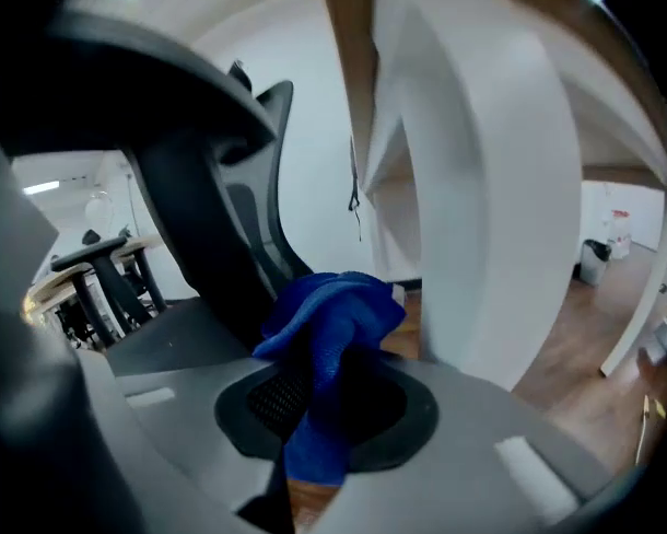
### How far is the point at (306, 135) from where the picture was taken? (Unit: centimeters)
The camera is 73.0cm from the point at (306, 135).

### Estimate the distance from the camera to the point at (314, 127). (Unit: centimeters)
Approximately 71.2cm.

### Determine the distance from the point at (335, 116) to the point at (306, 135). (Unit: centimeters)
approx 17.7cm

### Determine the distance from the point at (314, 127) to the point at (285, 154). (Unit: centimeters)
20.9cm

### how far is the point at (329, 265) from the point at (320, 162) in real life
(Unit: centimeters)
Roughly 55.5cm.

### Tell me the distance from the viewpoint to the point at (329, 265). (Unit: centimeters)
Maybe 93.0cm.

